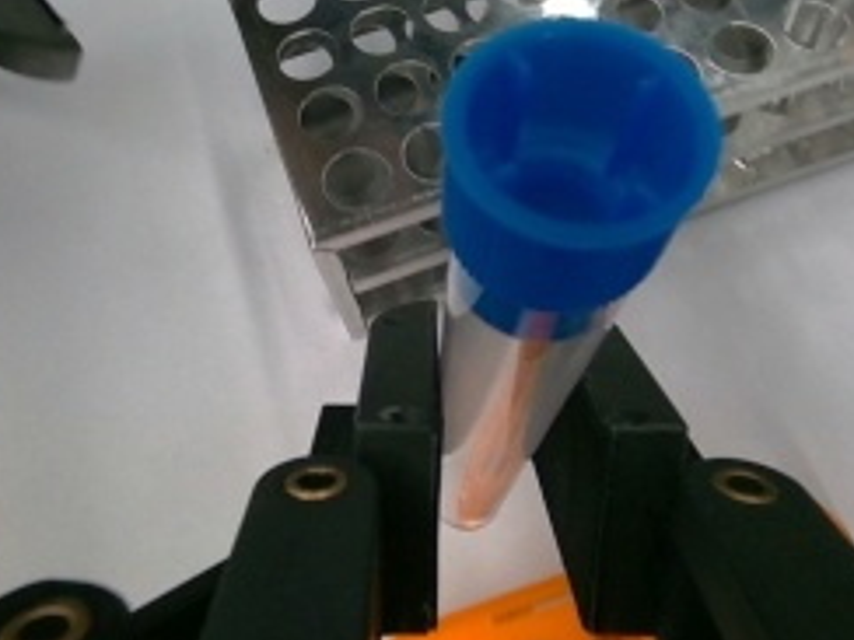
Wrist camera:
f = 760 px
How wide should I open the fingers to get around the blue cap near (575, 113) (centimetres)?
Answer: 1.3 cm
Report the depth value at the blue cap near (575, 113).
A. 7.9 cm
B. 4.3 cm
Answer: B
